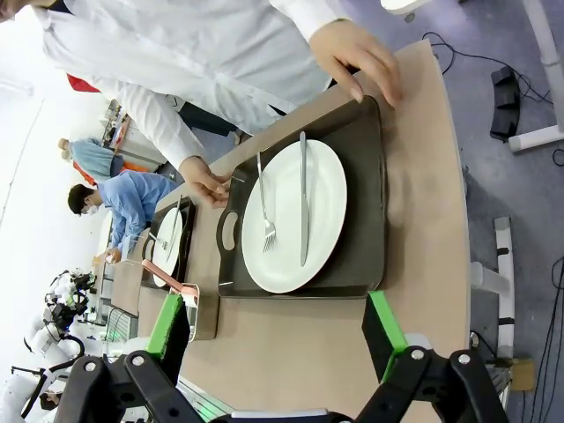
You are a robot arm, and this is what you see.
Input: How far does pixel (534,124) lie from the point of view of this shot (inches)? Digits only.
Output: 36.1
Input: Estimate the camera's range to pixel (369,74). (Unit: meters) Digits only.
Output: 0.367
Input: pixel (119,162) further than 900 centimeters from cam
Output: nope
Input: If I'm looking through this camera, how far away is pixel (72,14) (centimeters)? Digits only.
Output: 44.2
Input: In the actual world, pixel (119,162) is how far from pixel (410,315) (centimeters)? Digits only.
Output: 397.2
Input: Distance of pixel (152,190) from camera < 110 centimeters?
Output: nope
